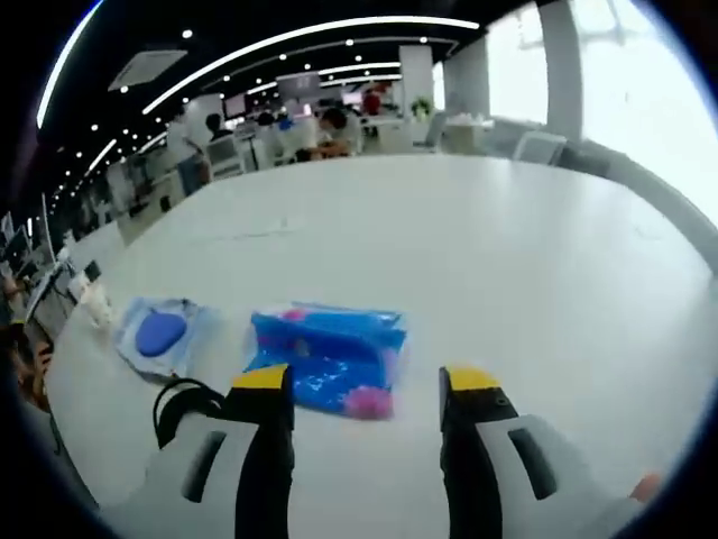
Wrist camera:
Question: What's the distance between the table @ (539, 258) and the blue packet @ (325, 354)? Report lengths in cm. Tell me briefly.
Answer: Estimated: 31.5 cm.

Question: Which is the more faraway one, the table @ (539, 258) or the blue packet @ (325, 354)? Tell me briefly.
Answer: The table is more distant.

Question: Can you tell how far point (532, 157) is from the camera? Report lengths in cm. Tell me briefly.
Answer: That's 80.9 cm.

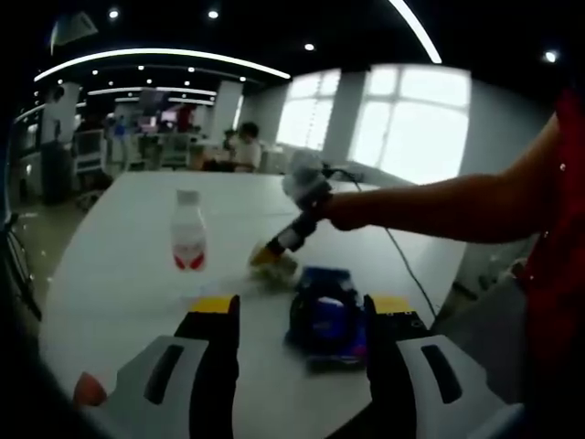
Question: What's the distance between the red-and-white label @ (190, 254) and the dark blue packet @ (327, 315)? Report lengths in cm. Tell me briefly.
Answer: Estimated: 21.8 cm.

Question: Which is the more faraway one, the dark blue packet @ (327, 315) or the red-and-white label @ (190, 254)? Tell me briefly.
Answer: The dark blue packet is more distant.

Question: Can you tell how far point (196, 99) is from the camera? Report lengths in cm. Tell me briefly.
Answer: That's 457.9 cm.

